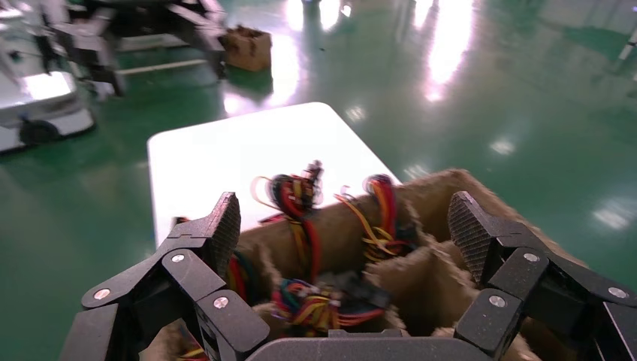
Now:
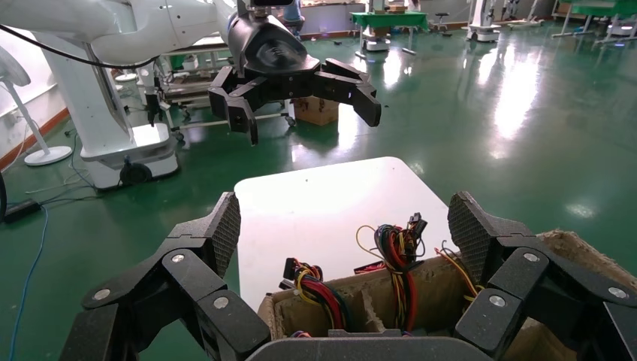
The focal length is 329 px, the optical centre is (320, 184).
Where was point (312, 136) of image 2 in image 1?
[245, 83]
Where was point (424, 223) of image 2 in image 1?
[322, 170]
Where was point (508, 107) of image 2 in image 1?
[441, 49]
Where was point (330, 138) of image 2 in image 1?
[264, 85]
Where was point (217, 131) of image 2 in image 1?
[138, 80]
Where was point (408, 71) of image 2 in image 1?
[345, 10]
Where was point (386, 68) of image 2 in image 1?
[322, 7]
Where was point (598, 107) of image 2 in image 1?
[520, 50]
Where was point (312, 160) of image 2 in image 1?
[247, 109]
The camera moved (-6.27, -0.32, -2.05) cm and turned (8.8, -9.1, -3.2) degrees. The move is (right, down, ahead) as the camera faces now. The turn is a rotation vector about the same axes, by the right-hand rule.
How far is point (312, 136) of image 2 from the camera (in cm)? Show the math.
Match in image 1: (245, 83)
Lens distortion: small
Without the rotation = (245, 83) rotated by (-8.8, 9.1, 3.2) degrees = (304, 135)
Parallax in x = 304 - 312 = -8 px, too small to triangulate
Depth by eye ≈ 263.0 cm
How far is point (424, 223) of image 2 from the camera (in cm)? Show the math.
Match in image 1: (322, 170)
Lens distortion: small
Without the rotation = (322, 170) rotated by (-8.8, 9.1, 3.2) degrees = (374, 223)
Parallax in x = 374 - 424 = -50 px
Pixels from centre = 374 - 320 = 54 px
Depth = (focal length * move right - pixels from centre * move ahead) / parallax = (329 * (-6.27) - 54 * (-2.05)) / (-50) = (-2062.83 - (-110.7)) / (-50) = -1952.13 / (-50) = 39.0 cm
